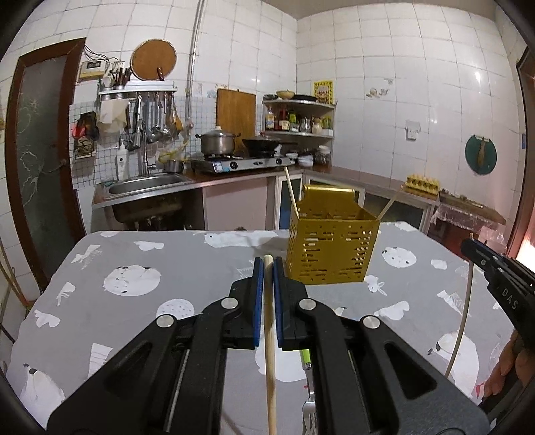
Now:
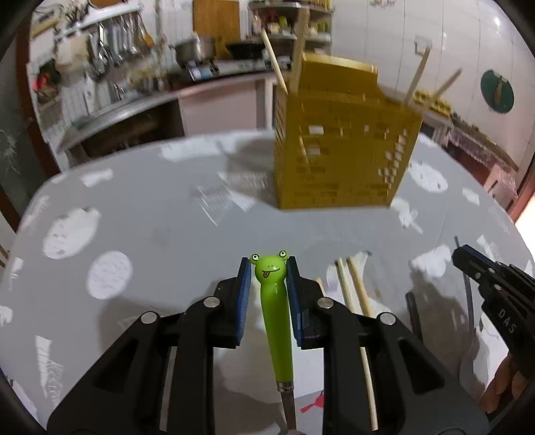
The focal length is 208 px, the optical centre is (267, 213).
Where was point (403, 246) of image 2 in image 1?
[370, 304]
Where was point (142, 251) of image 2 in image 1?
[201, 301]
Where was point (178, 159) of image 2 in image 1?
[218, 246]
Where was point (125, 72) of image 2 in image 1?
[155, 148]
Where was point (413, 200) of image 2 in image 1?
[382, 275]
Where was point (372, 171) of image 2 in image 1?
[348, 259]
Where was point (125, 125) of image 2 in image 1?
[153, 201]
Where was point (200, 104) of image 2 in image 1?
[220, 195]
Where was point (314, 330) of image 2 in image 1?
on the gripper
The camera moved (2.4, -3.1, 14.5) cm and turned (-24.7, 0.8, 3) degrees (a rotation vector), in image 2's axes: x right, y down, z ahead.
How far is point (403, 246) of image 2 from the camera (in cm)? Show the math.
In image 1: (370, 304)
Lens distortion: too large to triangulate
Depth ≈ 19.6 cm
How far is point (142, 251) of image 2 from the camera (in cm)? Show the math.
In image 1: (201, 301)
Lens distortion: too large to triangulate
Depth ≈ 18.7 cm
